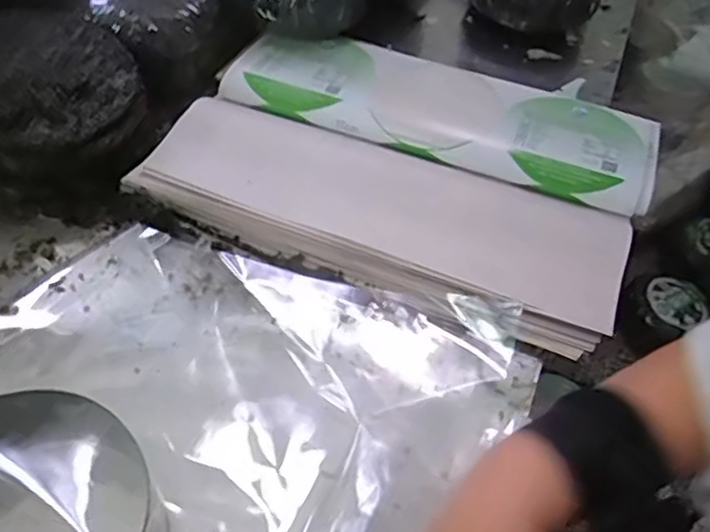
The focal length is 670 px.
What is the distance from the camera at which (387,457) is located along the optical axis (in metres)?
0.559

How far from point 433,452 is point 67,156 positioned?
46.6 centimetres

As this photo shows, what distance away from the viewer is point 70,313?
1.968ft

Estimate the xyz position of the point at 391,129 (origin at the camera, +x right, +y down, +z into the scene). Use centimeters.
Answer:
(4.4, -16.5, 80.6)

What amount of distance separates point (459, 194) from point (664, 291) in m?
0.909

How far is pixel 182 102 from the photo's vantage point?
2.889 feet

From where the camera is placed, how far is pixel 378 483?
0.547m

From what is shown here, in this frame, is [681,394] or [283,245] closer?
[681,394]

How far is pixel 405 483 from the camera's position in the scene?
0.550 meters

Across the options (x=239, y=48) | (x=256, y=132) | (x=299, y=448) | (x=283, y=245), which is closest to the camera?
(x=299, y=448)

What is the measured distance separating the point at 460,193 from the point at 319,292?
209mm

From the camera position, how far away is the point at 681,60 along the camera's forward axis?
1306mm

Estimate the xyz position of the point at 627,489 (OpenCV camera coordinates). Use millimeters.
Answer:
(146, 120, 358)

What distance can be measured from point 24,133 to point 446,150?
46.1cm

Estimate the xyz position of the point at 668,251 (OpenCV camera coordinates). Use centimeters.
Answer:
(71.1, -3.3, 151.4)

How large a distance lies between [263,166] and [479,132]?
0.889ft

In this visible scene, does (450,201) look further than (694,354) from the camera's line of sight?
Yes

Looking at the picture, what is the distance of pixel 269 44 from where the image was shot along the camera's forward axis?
0.906 meters

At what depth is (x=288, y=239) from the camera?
0.699 m

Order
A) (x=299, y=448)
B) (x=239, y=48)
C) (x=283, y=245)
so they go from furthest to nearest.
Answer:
(x=239, y=48) → (x=283, y=245) → (x=299, y=448)

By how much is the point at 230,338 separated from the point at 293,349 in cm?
7.3

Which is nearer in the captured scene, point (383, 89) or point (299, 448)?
point (299, 448)

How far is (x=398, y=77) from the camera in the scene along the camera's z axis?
2.799ft
